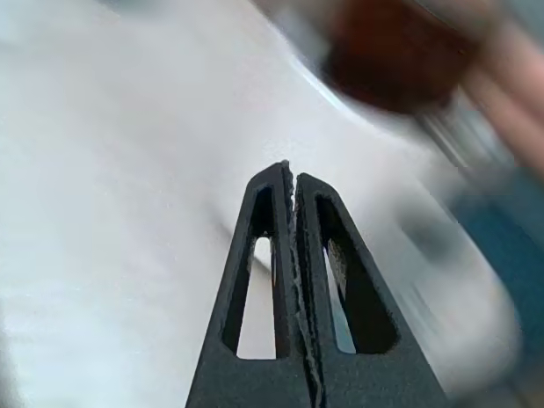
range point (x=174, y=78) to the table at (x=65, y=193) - 331 mm
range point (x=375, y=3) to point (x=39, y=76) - 522 mm
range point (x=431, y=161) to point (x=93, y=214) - 371 mm
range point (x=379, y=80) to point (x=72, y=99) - 461 mm
